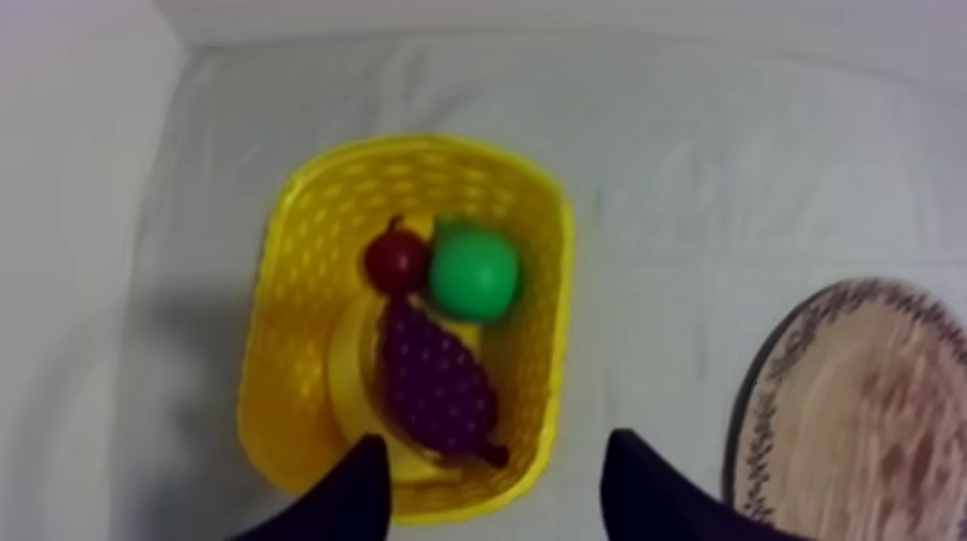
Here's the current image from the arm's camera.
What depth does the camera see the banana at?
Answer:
about 39.9 cm
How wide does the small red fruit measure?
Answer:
about 5.0 cm
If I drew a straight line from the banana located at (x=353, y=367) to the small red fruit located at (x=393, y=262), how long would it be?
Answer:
about 8.3 cm
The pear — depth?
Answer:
about 38.0 cm
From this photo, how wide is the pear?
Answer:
about 6.6 cm
